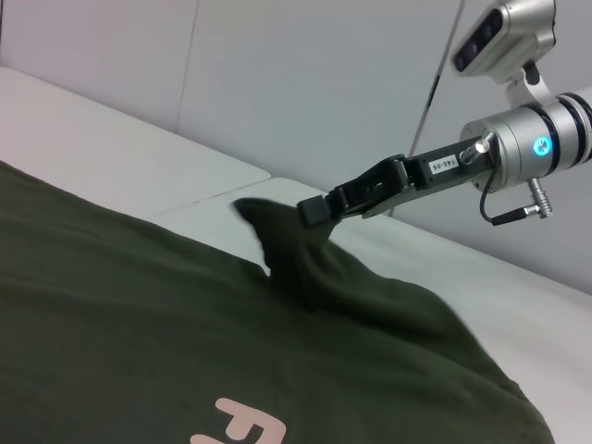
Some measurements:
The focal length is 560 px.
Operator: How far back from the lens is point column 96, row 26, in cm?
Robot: About 95.3 cm from the camera.
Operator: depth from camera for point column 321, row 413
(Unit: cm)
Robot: I'd estimate 36.0 cm.
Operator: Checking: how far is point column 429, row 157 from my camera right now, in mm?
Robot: I'd estimate 401 mm.
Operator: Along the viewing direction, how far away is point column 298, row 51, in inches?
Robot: Depth: 32.2 in.
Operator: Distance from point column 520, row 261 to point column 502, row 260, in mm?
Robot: Just about 22 mm.
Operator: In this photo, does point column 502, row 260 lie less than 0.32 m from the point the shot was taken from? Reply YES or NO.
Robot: NO.
